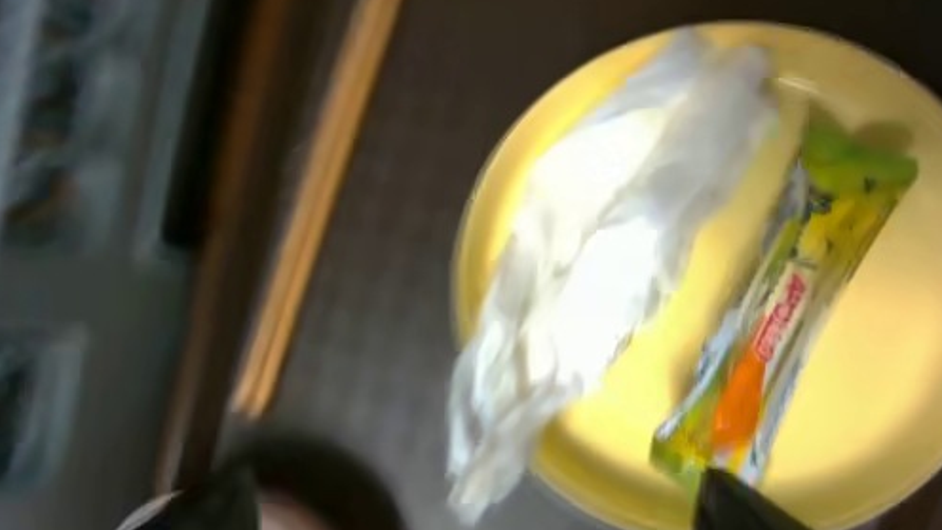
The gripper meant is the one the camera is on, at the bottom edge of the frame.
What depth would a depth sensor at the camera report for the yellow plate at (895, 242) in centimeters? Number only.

21.4

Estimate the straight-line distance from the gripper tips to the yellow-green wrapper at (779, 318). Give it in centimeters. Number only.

17.3

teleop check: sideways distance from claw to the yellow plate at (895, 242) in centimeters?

14.8 to the right

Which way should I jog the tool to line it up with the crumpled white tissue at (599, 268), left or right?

right

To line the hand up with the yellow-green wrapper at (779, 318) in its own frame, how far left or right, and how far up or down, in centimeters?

11.2 to the right, 2.9 down

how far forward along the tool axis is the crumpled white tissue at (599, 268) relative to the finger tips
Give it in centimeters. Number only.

15.7

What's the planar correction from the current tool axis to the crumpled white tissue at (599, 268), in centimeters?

5.1 to the right, 2.2 down

